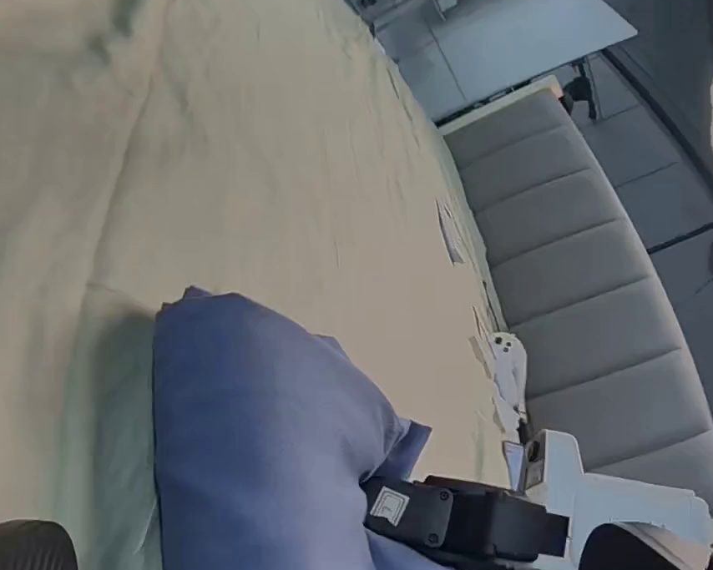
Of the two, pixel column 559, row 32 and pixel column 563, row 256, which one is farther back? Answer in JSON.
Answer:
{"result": "pixel column 559, row 32"}
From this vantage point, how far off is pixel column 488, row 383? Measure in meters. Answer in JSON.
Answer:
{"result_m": 0.704}
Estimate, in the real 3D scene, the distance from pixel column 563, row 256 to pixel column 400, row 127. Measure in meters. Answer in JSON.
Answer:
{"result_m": 0.459}
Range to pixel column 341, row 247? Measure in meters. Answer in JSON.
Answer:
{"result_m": 0.394}
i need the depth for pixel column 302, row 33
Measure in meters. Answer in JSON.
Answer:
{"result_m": 0.535}
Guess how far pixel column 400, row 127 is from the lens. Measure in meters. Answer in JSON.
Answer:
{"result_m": 0.824}
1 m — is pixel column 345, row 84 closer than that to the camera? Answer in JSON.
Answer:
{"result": true}
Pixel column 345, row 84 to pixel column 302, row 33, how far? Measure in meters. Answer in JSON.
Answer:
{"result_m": 0.100}
